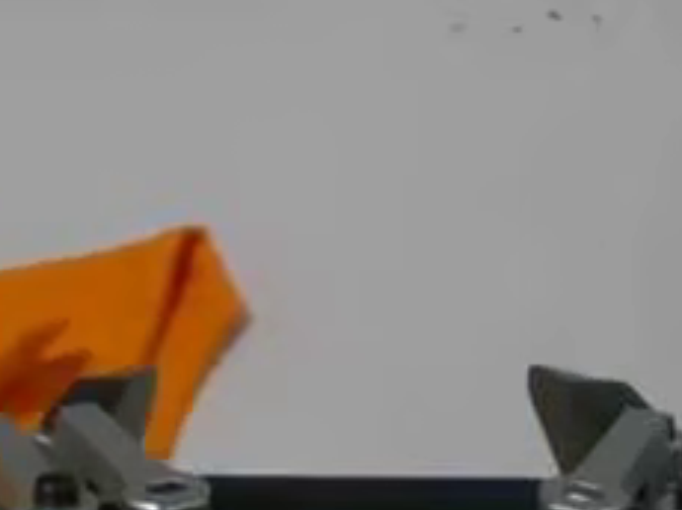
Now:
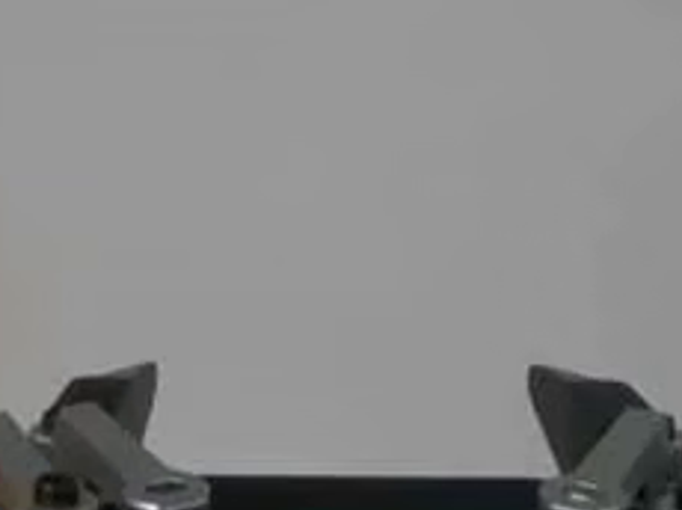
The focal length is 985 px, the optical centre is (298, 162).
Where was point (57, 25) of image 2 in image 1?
[39, 83]
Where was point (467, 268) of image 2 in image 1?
[427, 341]
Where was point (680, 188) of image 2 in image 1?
[635, 262]
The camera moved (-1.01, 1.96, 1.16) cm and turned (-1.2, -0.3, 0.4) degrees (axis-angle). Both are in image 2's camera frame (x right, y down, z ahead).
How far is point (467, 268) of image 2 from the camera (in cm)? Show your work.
Same point in image 1: (427, 341)
Lens distortion: small
Corrected for the turn = (427, 341) rotated by (1.2, 0.3, -0.4) degrees = (433, 319)
Disparity in y = 319 − 268 = 51 px
Pixels from centre = 319 − 162 = 157 px
Depth = (focal length × move down − pixels from centre × move ahead) / disparity = (985 × 1.96 − 157 × 1.16) / 51 = (1930.6 − 182.12) / 51 = 1748.48 / 51 = 34.3 cm
